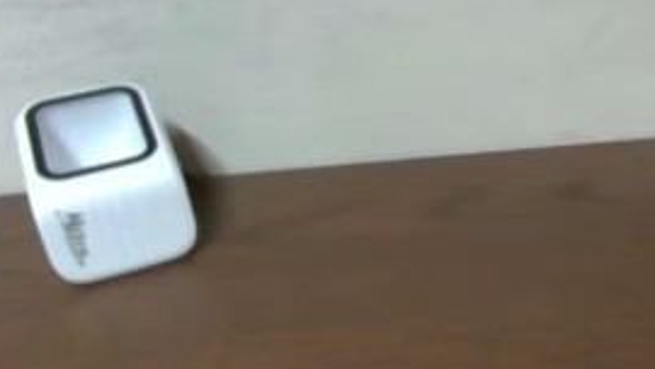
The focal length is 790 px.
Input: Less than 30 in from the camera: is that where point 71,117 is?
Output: yes
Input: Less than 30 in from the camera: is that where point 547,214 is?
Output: yes
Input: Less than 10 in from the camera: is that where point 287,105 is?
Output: no
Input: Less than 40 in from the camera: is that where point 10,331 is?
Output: yes
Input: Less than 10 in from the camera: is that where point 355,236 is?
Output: no
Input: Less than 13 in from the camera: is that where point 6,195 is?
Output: no
